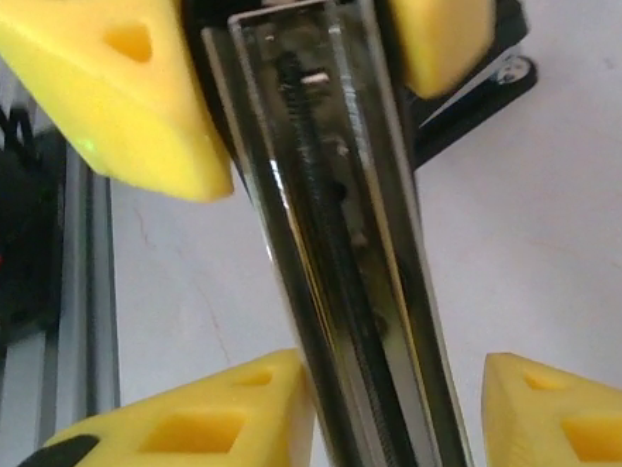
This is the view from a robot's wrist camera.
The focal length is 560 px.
* **end effector tip to the metal channel located at (11,399) distance:** 11 inches
